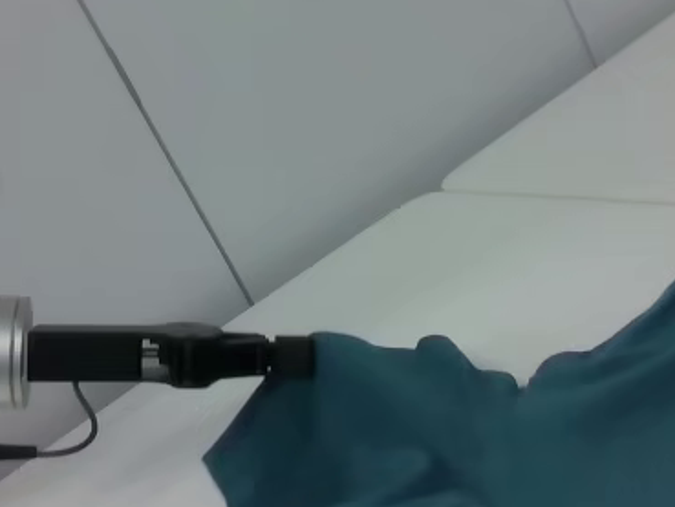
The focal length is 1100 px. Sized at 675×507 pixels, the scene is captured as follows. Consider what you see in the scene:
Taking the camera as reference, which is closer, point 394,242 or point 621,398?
point 621,398

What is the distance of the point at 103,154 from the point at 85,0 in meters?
0.119

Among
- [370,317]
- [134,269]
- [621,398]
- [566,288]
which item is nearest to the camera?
[621,398]

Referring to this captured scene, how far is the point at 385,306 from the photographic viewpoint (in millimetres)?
757

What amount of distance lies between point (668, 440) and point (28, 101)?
0.545 m

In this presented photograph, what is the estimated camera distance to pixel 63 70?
0.828 meters

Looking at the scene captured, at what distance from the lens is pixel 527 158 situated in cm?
87.6

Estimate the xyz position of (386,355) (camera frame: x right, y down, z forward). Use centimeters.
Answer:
(2.5, 5.3, 58.1)

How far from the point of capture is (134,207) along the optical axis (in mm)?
873

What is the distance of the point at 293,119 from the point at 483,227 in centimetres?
20.6

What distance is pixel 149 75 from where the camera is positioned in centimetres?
86.1

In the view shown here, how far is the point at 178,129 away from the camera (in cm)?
87.7

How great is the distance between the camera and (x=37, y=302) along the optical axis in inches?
33.47

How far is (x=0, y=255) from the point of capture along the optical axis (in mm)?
837

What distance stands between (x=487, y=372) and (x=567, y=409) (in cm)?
7.6

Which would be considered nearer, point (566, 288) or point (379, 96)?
point (566, 288)

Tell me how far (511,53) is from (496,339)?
0.416 metres

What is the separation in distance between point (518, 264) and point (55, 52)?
38.1cm

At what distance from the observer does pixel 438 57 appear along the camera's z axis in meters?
0.954

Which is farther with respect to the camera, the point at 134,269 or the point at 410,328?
the point at 134,269

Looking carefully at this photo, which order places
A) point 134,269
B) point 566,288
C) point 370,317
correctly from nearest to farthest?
point 566,288 → point 370,317 → point 134,269

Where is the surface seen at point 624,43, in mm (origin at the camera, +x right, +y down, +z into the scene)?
(261, -192, 1023)

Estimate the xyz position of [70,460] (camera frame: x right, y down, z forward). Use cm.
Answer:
(-19.2, 14.8, 79.9)
